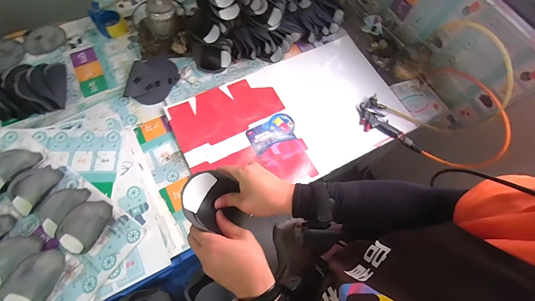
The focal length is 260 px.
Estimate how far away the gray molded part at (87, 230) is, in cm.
72.8
